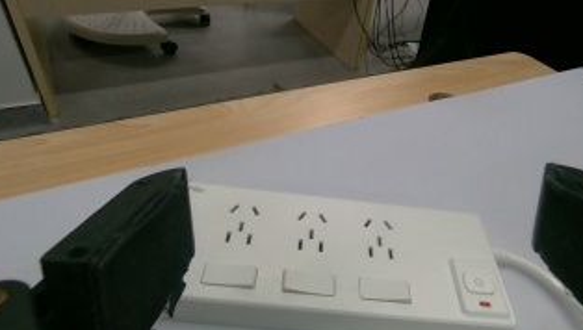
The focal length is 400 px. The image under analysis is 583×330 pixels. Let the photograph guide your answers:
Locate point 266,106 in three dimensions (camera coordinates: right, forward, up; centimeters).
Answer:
(-2.6, 43.7, 6.3)

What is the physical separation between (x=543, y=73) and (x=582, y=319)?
1.459ft

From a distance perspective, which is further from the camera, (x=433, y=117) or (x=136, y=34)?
(x=136, y=34)

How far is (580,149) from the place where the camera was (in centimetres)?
39.7

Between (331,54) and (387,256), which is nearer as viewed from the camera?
(387,256)

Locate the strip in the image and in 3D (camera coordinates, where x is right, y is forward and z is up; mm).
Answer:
[336,260], at (28, 242, -57)

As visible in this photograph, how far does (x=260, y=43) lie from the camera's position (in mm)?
1890

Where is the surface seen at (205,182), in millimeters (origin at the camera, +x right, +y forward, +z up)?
(-66, 317, -14)

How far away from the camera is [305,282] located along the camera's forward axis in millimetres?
228

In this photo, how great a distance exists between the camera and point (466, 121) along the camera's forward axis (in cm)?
41.5

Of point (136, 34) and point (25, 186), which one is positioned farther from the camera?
point (136, 34)

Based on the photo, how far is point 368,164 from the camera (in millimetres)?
349

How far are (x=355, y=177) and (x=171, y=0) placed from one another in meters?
1.167

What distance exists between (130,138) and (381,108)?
0.266 meters

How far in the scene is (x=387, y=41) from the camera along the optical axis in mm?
1737

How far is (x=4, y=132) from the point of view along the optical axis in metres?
1.260

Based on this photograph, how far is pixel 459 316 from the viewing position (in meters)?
0.220

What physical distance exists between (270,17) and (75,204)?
2011 millimetres
